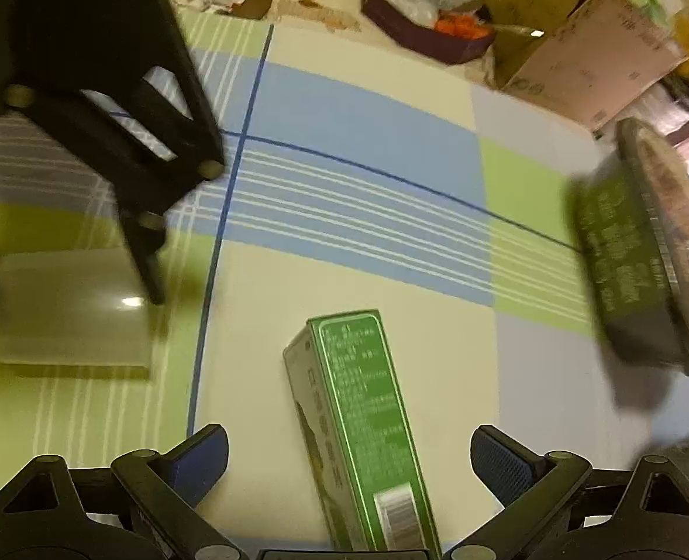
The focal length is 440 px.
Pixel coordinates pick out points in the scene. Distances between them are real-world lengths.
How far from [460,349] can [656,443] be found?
0.236 m

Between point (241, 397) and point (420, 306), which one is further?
point (420, 306)

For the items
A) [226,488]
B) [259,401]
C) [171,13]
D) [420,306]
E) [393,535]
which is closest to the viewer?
[171,13]

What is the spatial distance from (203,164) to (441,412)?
17.8 cm

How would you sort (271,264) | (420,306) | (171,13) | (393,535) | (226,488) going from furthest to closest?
(420,306) > (271,264) > (226,488) > (393,535) > (171,13)

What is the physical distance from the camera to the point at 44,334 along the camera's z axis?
140 mm

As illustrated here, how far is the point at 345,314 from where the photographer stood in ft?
0.549

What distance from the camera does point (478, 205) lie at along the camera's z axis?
11.78 inches

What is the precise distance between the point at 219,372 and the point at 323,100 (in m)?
0.192

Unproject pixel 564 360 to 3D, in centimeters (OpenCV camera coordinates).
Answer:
(15.7, 5.4, 28.0)

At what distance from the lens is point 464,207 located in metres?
0.293

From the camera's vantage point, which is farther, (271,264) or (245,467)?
(271,264)

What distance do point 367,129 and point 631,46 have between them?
2.975 feet

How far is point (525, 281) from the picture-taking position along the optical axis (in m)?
0.291

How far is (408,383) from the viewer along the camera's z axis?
0.227 metres

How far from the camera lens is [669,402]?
12.70 inches

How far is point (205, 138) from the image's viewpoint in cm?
11.7

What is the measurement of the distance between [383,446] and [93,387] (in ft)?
0.422

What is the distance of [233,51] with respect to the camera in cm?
27.1

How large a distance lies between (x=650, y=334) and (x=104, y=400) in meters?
0.339

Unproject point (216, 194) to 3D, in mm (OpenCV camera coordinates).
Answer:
(-69, -47, 226)

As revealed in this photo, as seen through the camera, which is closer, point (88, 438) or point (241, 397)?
point (88, 438)

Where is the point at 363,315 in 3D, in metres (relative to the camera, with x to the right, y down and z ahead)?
(0.007, 0.014, 0.169)
